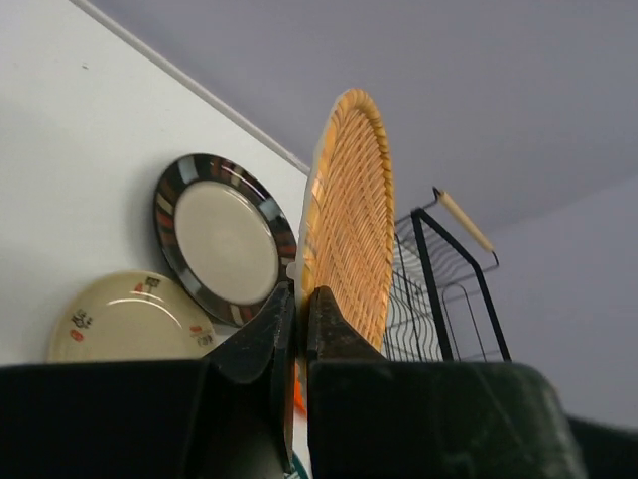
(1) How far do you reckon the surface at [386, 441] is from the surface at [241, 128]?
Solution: About 26.2 inches
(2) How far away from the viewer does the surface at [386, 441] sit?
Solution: About 1.2 inches
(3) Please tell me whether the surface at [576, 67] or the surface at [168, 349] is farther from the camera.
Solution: The surface at [576, 67]
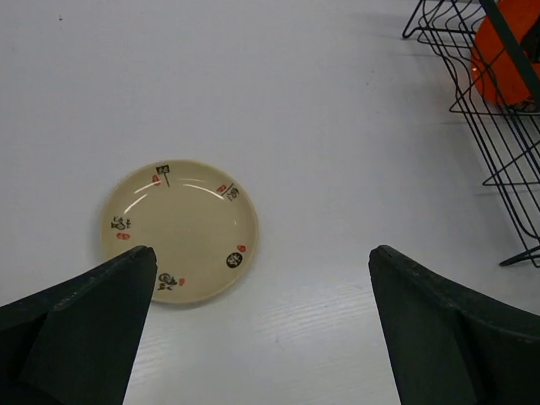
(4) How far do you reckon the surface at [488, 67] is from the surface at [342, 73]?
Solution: About 8.1 inches
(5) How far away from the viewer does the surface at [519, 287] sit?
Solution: About 17.9 inches
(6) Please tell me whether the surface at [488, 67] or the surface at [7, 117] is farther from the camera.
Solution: The surface at [488, 67]
